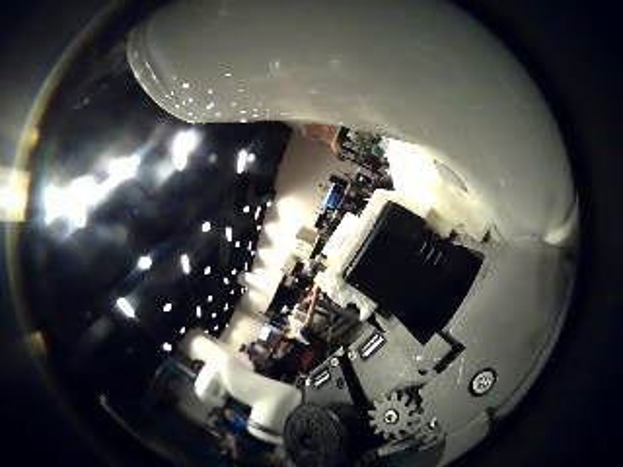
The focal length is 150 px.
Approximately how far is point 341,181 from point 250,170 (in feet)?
9.737

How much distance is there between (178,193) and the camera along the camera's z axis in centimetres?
235.9

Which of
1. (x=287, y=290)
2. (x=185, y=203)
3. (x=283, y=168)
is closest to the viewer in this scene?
(x=287, y=290)

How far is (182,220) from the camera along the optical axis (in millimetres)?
2699

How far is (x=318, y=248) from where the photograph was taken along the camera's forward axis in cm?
443.5

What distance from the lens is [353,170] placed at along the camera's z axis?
5022 millimetres

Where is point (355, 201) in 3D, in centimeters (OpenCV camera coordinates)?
(130.1, -78.5, 396.9)

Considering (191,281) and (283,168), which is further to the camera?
(283,168)

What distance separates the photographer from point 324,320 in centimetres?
308.9

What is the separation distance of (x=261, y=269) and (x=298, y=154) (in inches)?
214.78

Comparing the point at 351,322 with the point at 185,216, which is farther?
the point at 185,216

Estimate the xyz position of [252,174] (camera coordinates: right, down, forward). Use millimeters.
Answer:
(-1881, -1833, 4504)

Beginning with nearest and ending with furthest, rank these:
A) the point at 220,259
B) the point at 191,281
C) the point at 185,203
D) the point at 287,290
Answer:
the point at 287,290 < the point at 185,203 < the point at 191,281 < the point at 220,259

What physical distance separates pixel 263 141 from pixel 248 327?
7516mm

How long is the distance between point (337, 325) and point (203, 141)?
15.051ft

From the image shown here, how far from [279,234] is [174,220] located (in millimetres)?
4203

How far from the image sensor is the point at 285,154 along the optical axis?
5679mm

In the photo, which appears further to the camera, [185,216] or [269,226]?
[269,226]

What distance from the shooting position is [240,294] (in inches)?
256.31

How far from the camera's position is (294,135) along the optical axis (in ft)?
17.675

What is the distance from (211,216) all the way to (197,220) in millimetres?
458

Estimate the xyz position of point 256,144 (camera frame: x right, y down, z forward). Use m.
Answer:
(-1.643, -2.629, 4.021)

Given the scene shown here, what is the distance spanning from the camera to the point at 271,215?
6.293 metres
